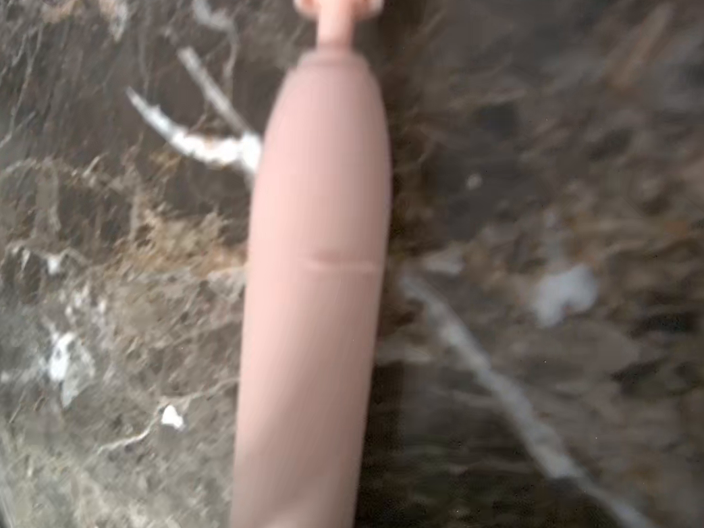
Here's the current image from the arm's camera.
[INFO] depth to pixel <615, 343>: 7.2 cm
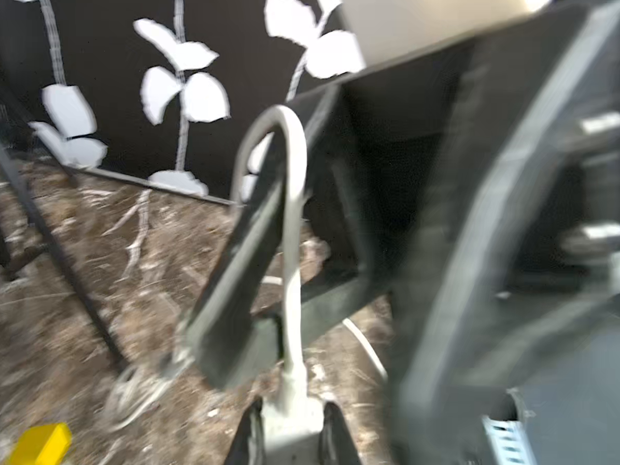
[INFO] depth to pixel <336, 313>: 10.3 cm
